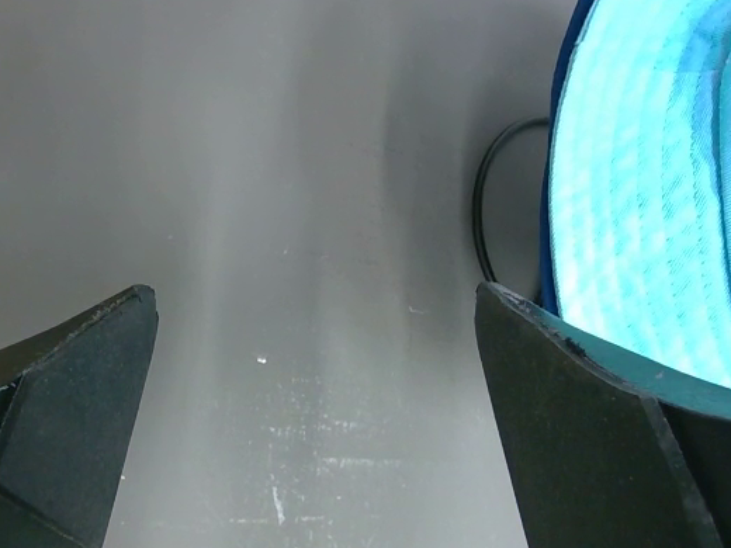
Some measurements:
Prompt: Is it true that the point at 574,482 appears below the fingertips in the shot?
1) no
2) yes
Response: 2

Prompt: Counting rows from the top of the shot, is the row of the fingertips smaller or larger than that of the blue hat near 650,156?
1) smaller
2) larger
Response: 2

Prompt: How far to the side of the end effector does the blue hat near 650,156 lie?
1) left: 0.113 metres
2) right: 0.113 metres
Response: 2

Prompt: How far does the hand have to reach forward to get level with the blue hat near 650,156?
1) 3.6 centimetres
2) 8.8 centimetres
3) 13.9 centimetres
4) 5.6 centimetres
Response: 4

